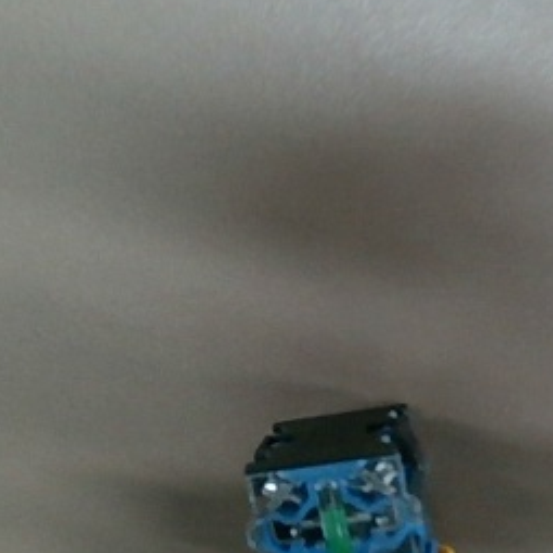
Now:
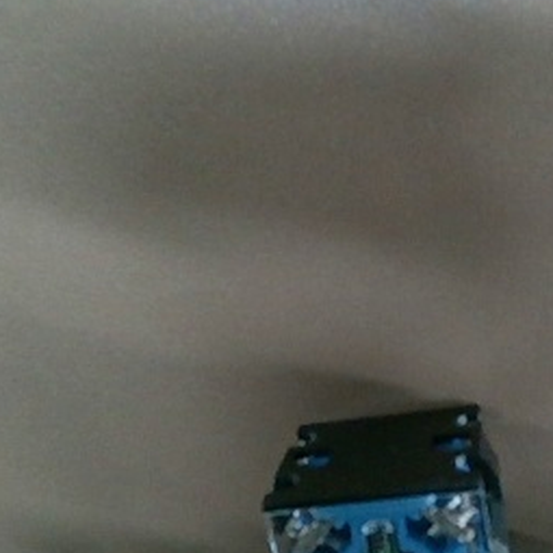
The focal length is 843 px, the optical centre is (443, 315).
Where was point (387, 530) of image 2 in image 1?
[332, 487]
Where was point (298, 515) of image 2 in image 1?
[270, 477]
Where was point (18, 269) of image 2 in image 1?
[62, 308]
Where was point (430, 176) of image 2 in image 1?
[361, 234]
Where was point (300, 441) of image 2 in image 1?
[274, 432]
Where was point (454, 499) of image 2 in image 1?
[379, 464]
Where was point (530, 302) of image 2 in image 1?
[438, 323]
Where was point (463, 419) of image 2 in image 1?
[393, 413]
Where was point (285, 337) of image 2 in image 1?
[259, 353]
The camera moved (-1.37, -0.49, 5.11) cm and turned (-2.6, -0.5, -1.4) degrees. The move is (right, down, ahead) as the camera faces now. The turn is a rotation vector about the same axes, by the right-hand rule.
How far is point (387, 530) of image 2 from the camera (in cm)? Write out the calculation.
In image 1: (332, 487)
Lens distortion: small
With the camera's turn undone = (332, 487) rotated by (2.6, 0.5, 1.4) degrees = (337, 445)
Parallax in y = 445 - 530 = -85 px
Pixels from centre = 445 - 315 = 130 px
Depth = (focal length * move down - pixels from centre * move ahead) / parallax = (843 * (-0.49) - 130 * 5.11) / (-85) = (-413.07 - 664.3) / (-85) = -1077.37 / (-85) = 12.7 cm
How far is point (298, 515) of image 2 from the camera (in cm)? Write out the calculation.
In image 1: (270, 477)
Lens distortion: small
With the camera's turn undone = (270, 477) rotated by (2.6, 0.5, 1.4) degrees = (276, 433)
Parallax in y = 433 - 515 = -82 px
Pixels from centre = 433 - 315 = 118 px
Depth = (focal length * move down - pixels from centre * move ahead) / parallax = (843 * (-0.49) - 118 * 5.11) / (-82) = (-413.07 - 602.98) / (-82) = -1016.05 / (-82) = 12.4 cm
